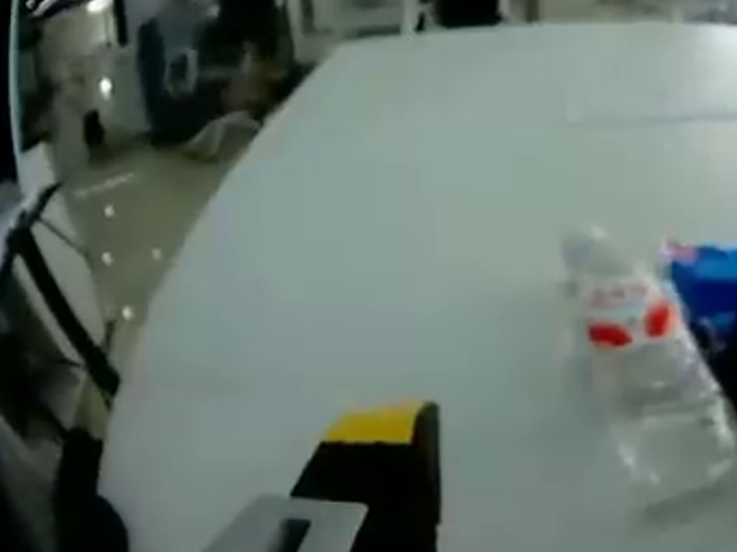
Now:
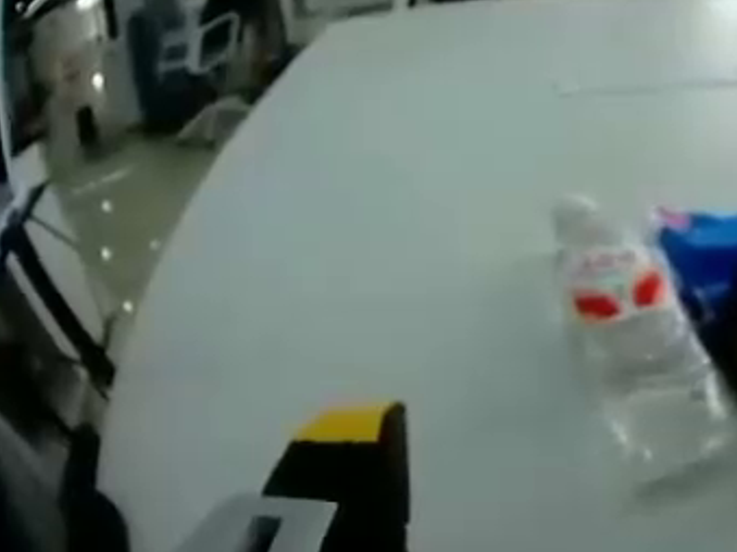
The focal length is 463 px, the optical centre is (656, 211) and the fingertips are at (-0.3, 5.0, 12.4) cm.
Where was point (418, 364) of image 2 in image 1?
[431, 380]
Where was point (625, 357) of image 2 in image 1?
[635, 384]
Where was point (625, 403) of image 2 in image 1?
[633, 427]
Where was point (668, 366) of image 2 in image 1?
[677, 393]
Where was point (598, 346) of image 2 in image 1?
[609, 373]
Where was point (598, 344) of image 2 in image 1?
[609, 371]
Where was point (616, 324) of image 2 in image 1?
[627, 353]
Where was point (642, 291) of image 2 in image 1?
[653, 322]
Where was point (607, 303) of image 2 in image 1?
[619, 332]
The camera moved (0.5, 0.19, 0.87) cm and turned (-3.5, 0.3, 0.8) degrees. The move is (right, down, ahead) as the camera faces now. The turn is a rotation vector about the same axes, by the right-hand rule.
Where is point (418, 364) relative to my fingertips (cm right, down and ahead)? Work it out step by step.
Same point in image 1: (431, 380)
Lens distortion: too large to triangulate
Depth ≈ 22.7 cm
Right of the camera ≈ -13.5 cm
Down from the camera ≈ 8.7 cm
From the fingertips = (right, down, depth) - fingertips = (-13.5, 8.7, 22.7) - (-0.3, 5.0, 12.4) = (-13.2, 3.7, 10.3) cm
Would closing now pinch that exact spot? no
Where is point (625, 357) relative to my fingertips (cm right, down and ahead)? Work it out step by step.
Same point in image 1: (635, 384)
Lens distortion: too large to triangulate
Depth ≈ 20.7 cm
Right of the camera ≈ -1.4 cm
Down from the camera ≈ 6.8 cm
From the fingertips = (right, down, depth) - fingertips = (-1.4, 6.8, 20.7) - (-0.3, 5.0, 12.4) = (-1.1, 1.8, 8.3) cm
Would closing now pinch that exact spot? no
